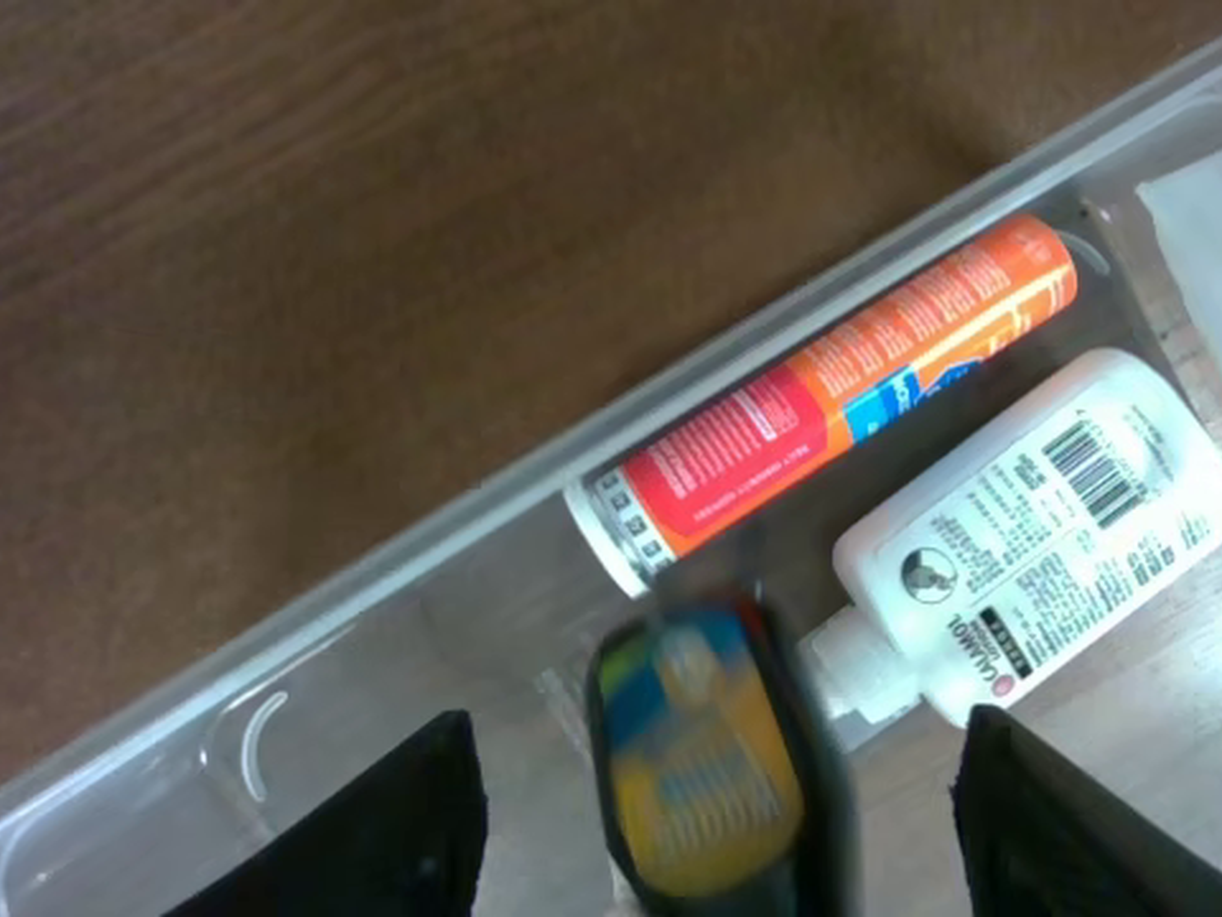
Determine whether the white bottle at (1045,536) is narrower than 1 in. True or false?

false

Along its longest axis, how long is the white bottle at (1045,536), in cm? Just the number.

11.9

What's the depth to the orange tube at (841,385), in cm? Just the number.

20.2

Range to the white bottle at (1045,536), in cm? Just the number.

20.5

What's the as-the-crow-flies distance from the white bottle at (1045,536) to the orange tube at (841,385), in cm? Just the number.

6.3

